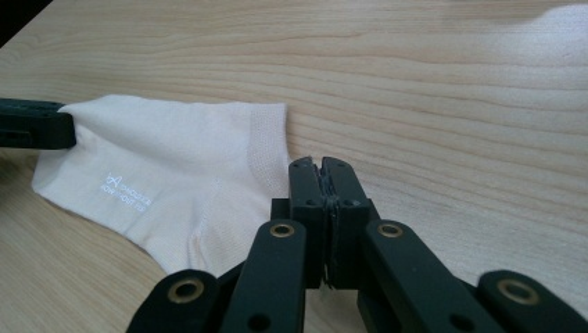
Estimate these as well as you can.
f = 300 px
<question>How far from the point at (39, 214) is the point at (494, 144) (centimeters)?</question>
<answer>23.2 centimeters</answer>
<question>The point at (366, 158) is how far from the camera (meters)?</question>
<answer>0.120 meters</answer>
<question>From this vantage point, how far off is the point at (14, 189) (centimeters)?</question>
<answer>19.8 centimeters</answer>
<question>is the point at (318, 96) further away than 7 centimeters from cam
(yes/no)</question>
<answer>yes</answer>
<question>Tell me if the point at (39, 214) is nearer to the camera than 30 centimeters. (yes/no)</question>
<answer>yes</answer>
